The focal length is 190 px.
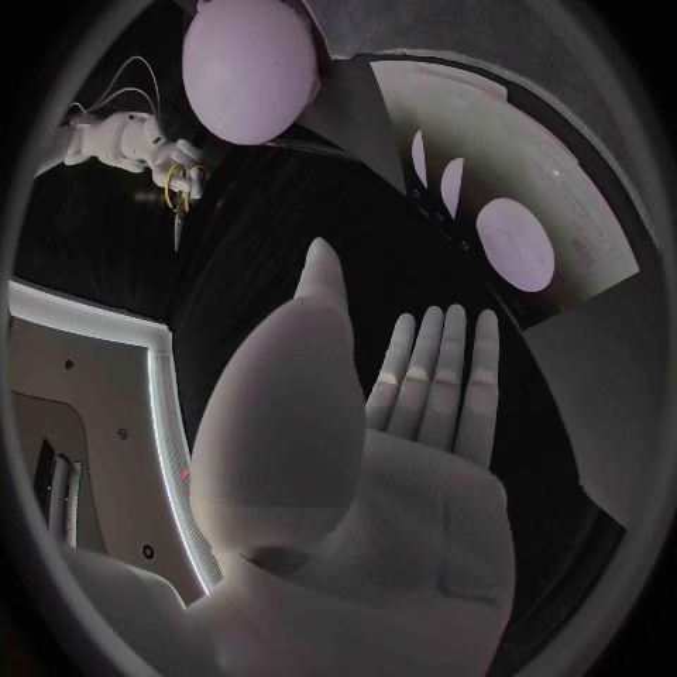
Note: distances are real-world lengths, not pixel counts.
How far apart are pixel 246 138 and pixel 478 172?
257mm

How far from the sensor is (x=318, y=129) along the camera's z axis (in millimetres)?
356

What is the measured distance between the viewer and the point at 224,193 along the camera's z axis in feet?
3.621

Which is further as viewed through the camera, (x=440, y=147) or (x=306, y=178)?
(x=306, y=178)

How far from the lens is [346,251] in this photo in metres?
0.682

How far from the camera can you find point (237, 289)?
954 millimetres

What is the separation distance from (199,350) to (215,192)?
91.1cm

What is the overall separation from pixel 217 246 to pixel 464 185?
144.4 cm

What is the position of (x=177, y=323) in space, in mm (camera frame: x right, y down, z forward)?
(-1476, -110, 1352)

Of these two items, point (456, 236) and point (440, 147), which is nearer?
point (440, 147)

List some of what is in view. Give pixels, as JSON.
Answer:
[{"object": "packet", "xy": [523, 212]}]

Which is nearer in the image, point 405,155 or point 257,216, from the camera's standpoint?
point 405,155

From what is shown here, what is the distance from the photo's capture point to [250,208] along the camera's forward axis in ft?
3.265

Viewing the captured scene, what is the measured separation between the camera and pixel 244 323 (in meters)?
0.894

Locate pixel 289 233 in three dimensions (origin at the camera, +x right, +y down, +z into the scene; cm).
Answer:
(-23.6, -39.4, 82.1)

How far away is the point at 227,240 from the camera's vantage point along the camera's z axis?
42.05 inches

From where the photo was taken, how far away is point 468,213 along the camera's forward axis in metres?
0.156

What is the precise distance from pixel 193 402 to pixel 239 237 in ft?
3.136
